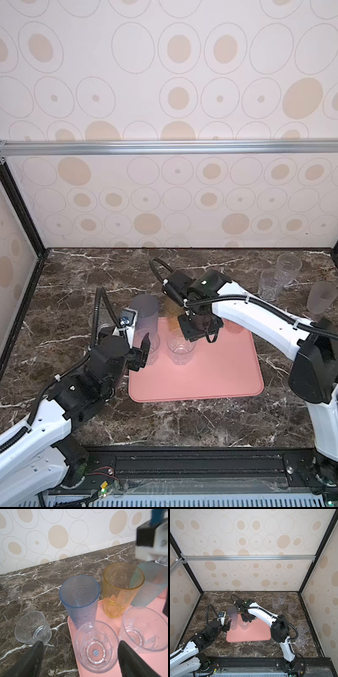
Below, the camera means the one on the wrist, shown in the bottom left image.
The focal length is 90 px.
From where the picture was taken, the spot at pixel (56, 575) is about 44.8 centimeters away.
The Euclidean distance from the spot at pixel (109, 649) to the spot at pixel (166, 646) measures 11.1 centimeters.
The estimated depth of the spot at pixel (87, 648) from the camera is 25.0 centimeters.
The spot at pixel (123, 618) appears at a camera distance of 20.2 centimeters.
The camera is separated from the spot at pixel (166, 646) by 16.6 centimeters.
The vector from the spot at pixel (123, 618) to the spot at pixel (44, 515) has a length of 49.8 centimeters.
